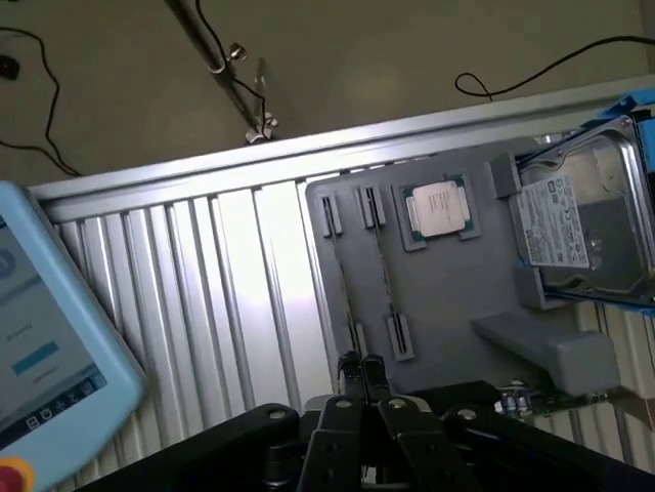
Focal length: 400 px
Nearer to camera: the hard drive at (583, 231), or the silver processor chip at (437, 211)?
the hard drive
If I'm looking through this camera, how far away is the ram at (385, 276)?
13.3 in
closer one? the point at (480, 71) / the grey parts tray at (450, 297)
the grey parts tray at (450, 297)
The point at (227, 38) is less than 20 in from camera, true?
no
